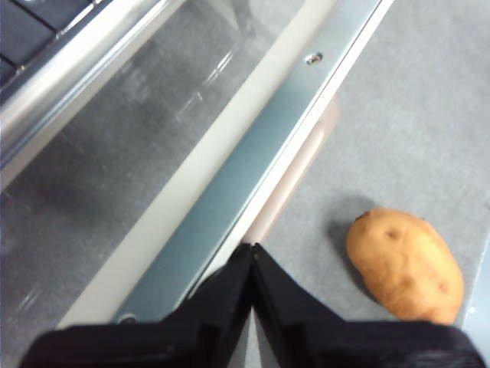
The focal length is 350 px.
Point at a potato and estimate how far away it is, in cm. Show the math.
Position in the image: (407, 266)
Endpoints: (371, 292), (445, 243)
Size in the image = sqrt((445 - 371)**2 + (292 - 243)**2) = 89 px
Physical size ~ 6.2 cm
Distance = focal length * physical size / size in the image = 350 * 6.2 / 89 = 24.4 cm
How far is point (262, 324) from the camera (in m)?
0.099
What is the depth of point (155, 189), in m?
0.245
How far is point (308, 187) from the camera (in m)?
0.276
